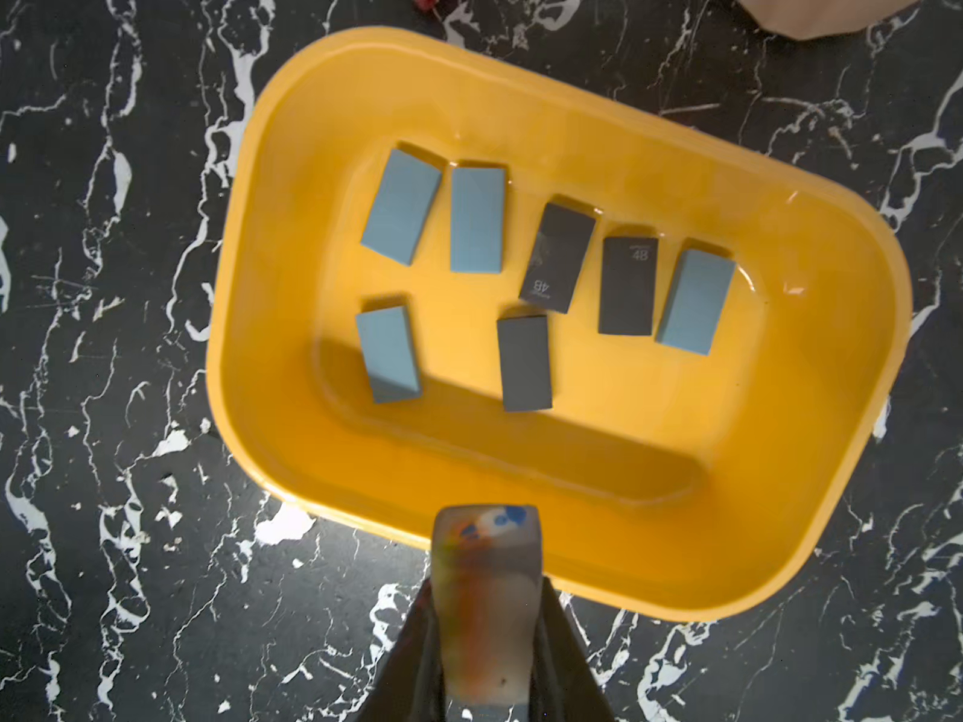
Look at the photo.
To be in the horizontal centre of the wrist-camera image, the dark eraser near column 630, row 252 would need to be nudged to the left.
In the image, the dark eraser near column 630, row 252 is, relative to the smooth blue block eraser near column 409, row 184, on the right.
